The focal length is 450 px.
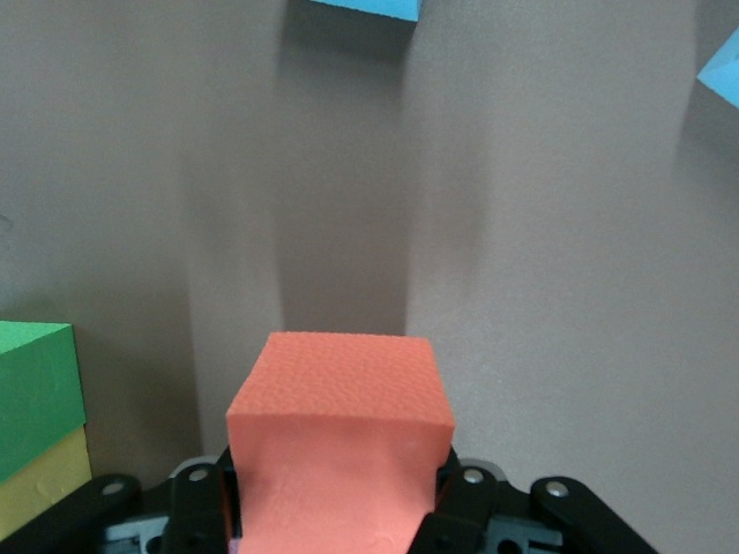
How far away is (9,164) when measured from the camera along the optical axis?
23.2 cm

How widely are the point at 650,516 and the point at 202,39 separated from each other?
32.9 cm

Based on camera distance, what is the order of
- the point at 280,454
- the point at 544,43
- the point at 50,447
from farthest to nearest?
the point at 50,447 > the point at 544,43 > the point at 280,454

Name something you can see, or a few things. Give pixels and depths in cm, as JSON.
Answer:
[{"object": "green block", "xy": [35, 382], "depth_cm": 22.6}, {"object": "orange block", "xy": [337, 398], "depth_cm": 12.1}, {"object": "yellow block", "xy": [40, 491], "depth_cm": 23.3}]

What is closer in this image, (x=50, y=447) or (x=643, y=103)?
(x=643, y=103)

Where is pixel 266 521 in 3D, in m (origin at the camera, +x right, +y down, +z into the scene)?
(-0.029, 0.066, 0.122)

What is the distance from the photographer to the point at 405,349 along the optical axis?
0.498 ft

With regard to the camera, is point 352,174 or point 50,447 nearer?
point 352,174

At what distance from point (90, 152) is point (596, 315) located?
265 millimetres

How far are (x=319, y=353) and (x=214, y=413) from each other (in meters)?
0.137

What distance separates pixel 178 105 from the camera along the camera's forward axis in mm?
216

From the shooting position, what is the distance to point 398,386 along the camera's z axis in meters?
0.130

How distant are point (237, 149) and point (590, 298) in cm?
18.5

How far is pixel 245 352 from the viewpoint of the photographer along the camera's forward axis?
0.240 m

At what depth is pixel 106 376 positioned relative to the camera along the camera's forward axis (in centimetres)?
25.3

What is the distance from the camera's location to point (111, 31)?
212 millimetres

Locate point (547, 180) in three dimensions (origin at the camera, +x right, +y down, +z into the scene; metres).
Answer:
(0.080, -0.047, 0.205)

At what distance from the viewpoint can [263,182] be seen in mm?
219
